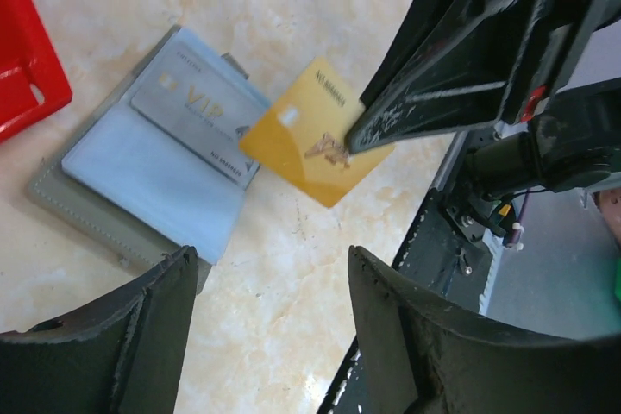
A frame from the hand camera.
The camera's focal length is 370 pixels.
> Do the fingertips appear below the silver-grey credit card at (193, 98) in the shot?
yes
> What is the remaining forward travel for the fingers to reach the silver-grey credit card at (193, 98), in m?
about 0.127 m
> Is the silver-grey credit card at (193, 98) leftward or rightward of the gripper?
left
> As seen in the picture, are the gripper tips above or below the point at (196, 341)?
above
